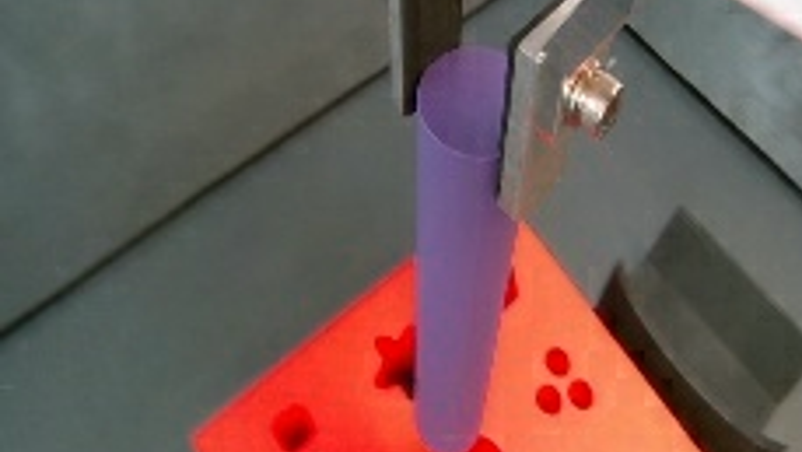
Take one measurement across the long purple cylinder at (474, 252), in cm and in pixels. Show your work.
True size ≈ 3.1 cm
Edge pixels: (418, 252), (509, 252)
Size in pixels = 509 - 418 = 91 px
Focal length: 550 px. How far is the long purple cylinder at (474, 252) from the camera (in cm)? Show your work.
Distance from the camera = focal length * true size / size in pixels = 550 * 3.1 / 91 = 18.7 cm
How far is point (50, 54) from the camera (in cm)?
35.5
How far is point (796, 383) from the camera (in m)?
0.370
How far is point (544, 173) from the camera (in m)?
0.144
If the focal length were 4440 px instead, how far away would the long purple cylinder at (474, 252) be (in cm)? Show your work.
Distance from the camera = focal length * true size / size in pixels = 4440 * 3.1 / 91 = 151.3 cm
